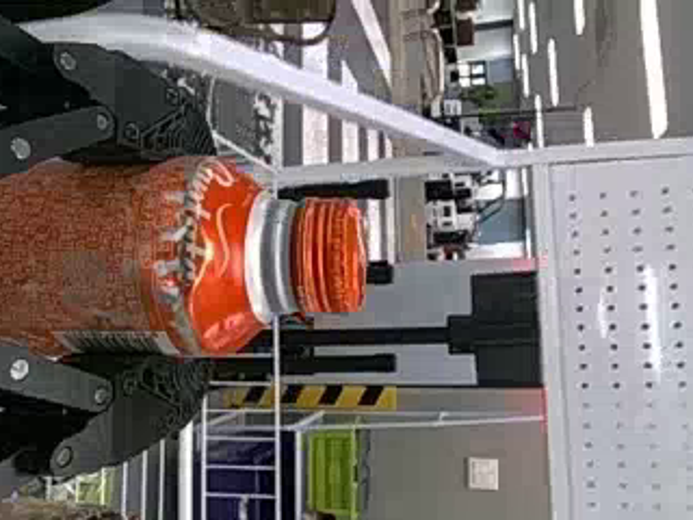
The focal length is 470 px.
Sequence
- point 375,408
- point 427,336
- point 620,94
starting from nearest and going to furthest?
point 427,336, point 375,408, point 620,94

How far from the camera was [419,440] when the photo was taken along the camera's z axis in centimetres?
199.3

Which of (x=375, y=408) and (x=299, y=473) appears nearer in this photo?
(x=299, y=473)

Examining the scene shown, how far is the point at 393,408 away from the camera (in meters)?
1.939

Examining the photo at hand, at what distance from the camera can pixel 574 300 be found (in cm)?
38.3

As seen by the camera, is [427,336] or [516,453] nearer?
[427,336]

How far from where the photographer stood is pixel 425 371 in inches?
80.84

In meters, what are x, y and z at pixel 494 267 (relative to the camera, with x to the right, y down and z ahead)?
(0.647, 0.033, 1.996)

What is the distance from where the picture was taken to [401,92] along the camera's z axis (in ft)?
21.905

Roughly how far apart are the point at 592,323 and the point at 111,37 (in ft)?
1.256

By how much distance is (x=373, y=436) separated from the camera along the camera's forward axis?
206.2 cm

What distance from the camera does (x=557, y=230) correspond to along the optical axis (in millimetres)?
392

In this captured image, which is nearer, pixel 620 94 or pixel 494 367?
pixel 494 367

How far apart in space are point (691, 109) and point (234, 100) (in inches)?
118.97

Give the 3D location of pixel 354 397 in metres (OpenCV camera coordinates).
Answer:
(0.038, 0.612, 2.094)

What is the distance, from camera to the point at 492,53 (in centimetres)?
999.8

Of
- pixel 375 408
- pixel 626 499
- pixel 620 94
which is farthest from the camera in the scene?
pixel 620 94

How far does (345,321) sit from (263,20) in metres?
1.274

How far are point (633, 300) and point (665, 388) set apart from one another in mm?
75

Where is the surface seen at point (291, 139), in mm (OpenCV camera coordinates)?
(-359, -800, 3152)

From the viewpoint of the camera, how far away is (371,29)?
559.0cm

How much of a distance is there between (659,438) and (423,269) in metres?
1.757

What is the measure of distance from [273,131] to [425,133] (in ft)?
8.617
